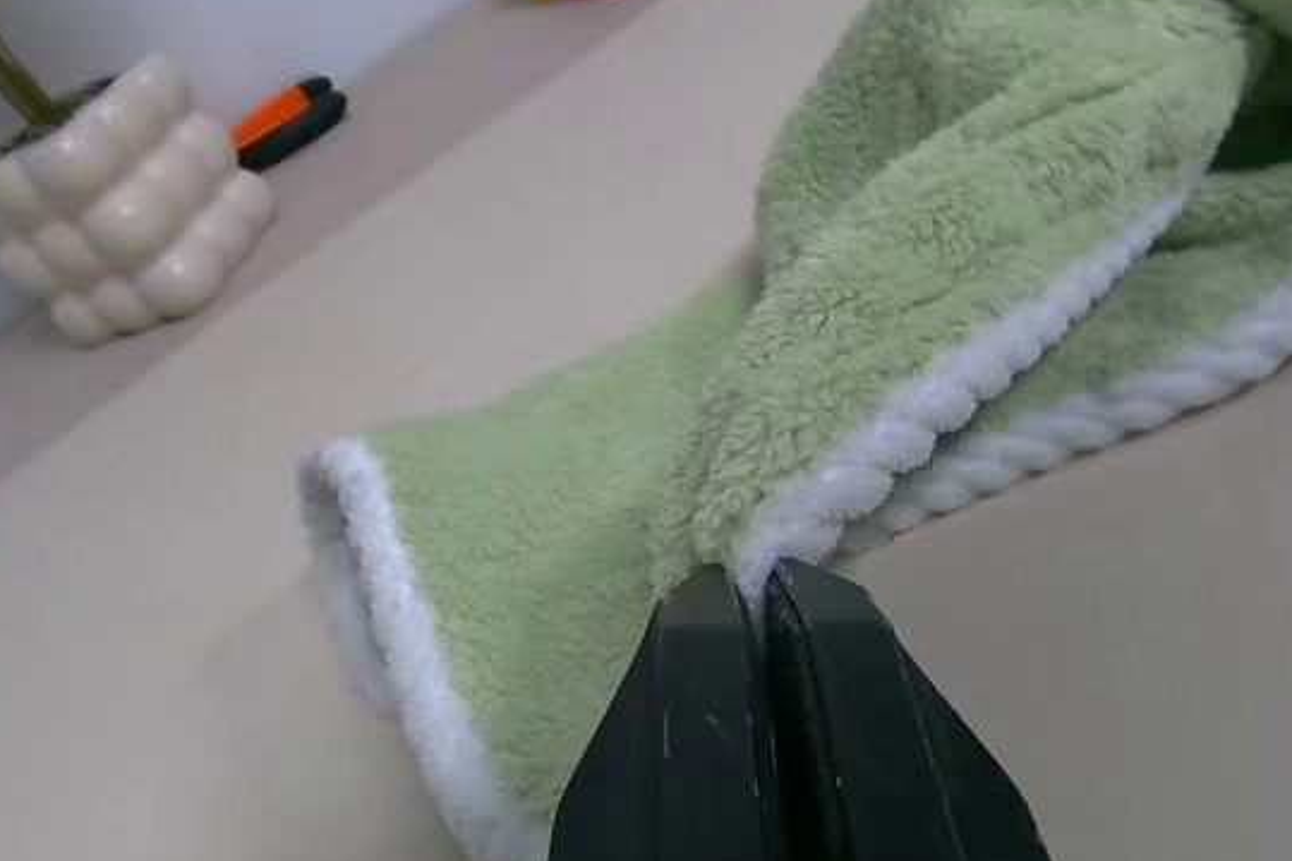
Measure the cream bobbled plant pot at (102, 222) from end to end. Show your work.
Physical span ≈ 10.7 cm
Endpoints: (13, 287), (226, 132)
Apparent span = √((226 - 13)² + (287 - 132)²) = 263 px
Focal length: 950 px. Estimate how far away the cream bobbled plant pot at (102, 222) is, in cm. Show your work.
Distance from the camera = focal length × physical span / apparent span = 950 × 10.7 / 263 = 38.7 cm
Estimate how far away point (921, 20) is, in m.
0.15
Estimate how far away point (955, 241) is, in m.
0.12
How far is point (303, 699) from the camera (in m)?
0.17
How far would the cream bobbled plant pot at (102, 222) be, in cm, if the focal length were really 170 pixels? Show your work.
Distance from the camera = focal length × physical span / apparent span = 170 × 10.7 / 263 = 6.9 cm
